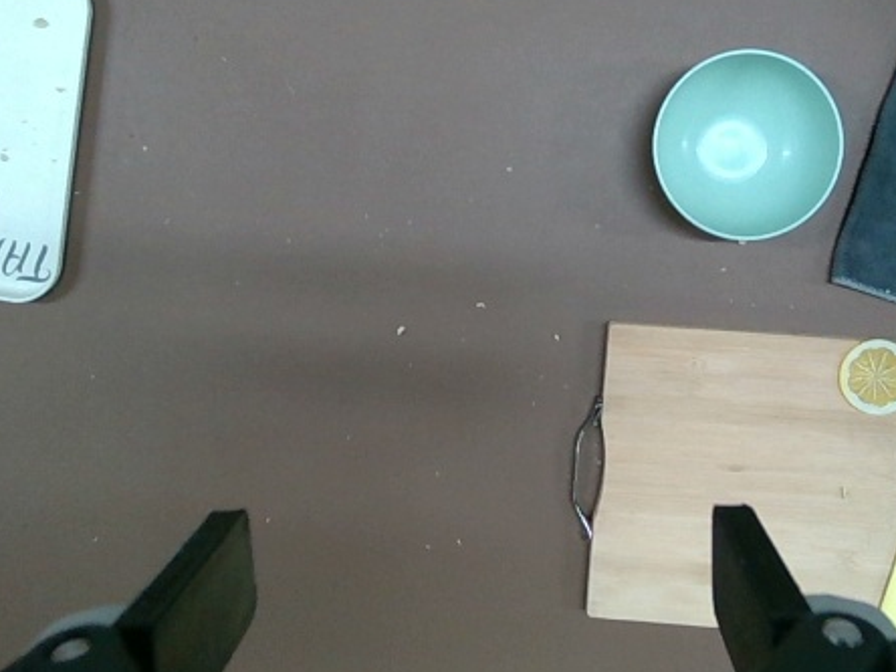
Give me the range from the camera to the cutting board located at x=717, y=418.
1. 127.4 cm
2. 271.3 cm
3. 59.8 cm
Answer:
3. 59.8 cm
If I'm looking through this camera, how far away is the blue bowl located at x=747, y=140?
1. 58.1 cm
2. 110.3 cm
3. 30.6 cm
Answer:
1. 58.1 cm
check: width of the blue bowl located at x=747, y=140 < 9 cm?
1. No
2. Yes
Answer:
1. No
